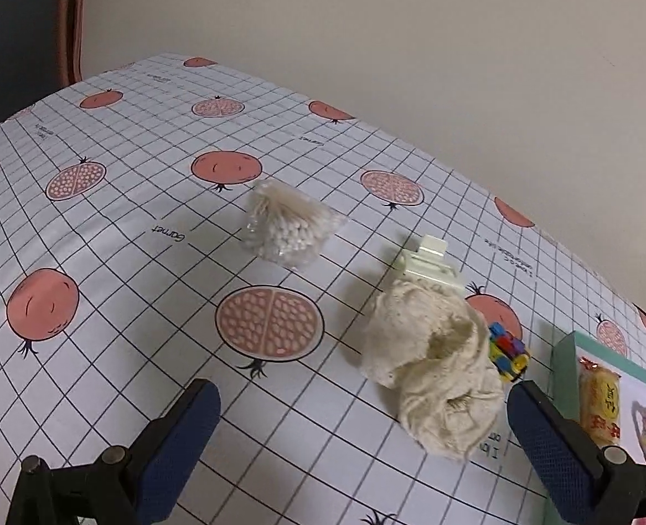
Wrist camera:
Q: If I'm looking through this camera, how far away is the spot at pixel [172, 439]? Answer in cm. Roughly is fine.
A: Estimated at 7 centimetres.
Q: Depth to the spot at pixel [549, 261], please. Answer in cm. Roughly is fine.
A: I'd estimate 35 centimetres.
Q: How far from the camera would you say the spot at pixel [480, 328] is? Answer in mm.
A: 200 millimetres from the camera.
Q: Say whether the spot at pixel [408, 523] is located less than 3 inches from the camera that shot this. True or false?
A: False.
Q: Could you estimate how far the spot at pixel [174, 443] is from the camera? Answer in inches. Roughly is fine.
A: Looks like 3 inches.
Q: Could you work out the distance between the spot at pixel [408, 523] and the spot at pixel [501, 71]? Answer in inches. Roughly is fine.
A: 19 inches
